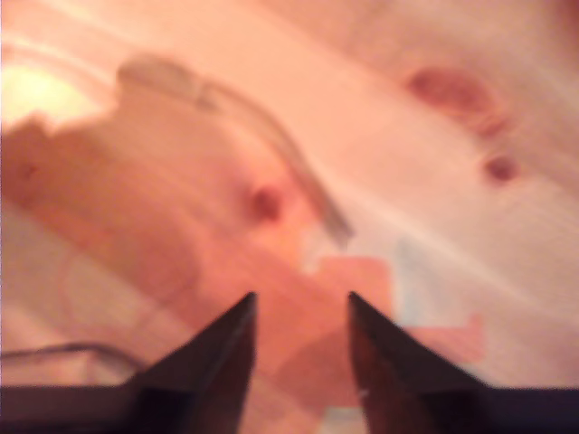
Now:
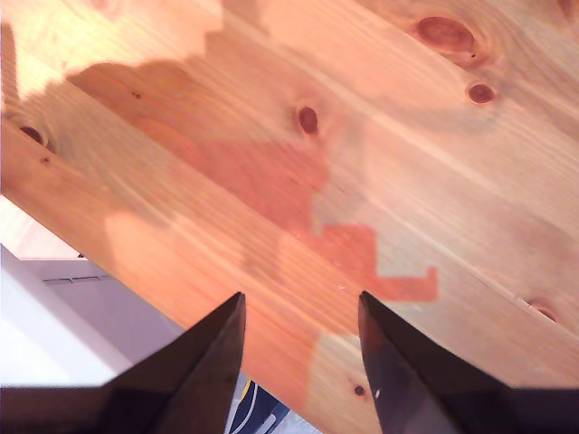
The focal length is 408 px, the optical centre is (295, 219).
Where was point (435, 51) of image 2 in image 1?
[439, 111]
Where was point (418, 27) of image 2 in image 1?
[414, 81]
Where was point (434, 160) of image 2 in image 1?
[444, 259]
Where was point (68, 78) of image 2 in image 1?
out of view
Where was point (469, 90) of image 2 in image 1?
[486, 164]
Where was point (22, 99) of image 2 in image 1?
out of view
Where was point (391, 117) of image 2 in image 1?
[382, 199]
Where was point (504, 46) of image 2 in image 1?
[530, 105]
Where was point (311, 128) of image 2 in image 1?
[273, 213]
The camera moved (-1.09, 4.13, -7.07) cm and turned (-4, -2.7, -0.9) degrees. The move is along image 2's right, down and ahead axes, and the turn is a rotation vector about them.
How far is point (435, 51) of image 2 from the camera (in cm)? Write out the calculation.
In image 1: (439, 111)
Lens distortion: small
Corrected for the turn = (439, 111) rotated by (4, 2.7, 0.9) degrees = (466, 80)
Disparity in x = 466 - 435 = 31 px
Pixels from centre = 466 - 295 = 171 px
Depth = (focal length * move right - pixels from centre * move ahead) / disparity = (408 * (-1.09) - 171 * (-7.07)) / 31 = (-444.72 - (-1208.97)) / 31 = 764.25 / 31 = 24.7 cm
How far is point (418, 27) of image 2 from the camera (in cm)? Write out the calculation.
In image 1: (414, 81)
Lens distortion: small
Corrected for the turn = (414, 81) rotated by (4, 2.7, 0.9) degrees = (441, 48)
Disparity in x = 441 - 418 = 23 px
Pixels from centre = 441 - 295 = 146 px
Depth = (focal length * move right - pixels from centre * move ahead) / disparity = (408 * (-1.09) - 146 * (-7.07)) / 23 = (-444.72 - (-1032.22)) / 23 = 587.5 / 23 = 25.5 cm
